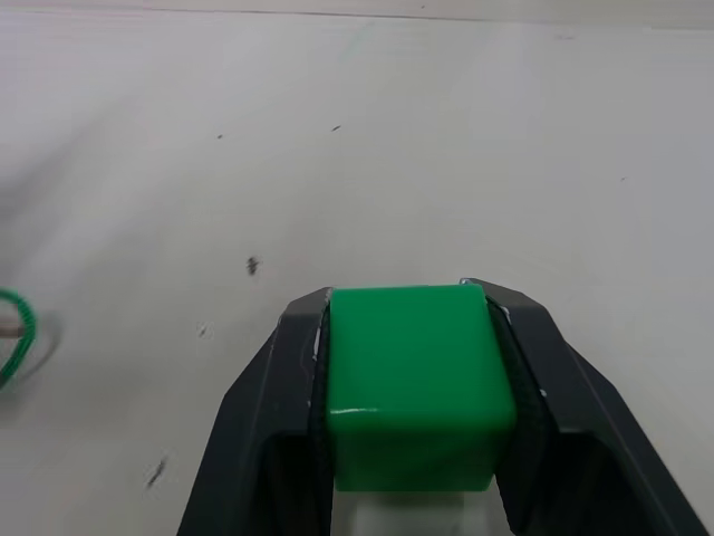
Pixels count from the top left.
Q1. The surface at (485,408) — depth?
A1. Roughly 2.5 in

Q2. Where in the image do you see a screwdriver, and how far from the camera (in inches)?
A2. I can't find the screwdriver in this picture.

Q3. The surface at (461,429) — depth?
A3. Roughly 2.5 in

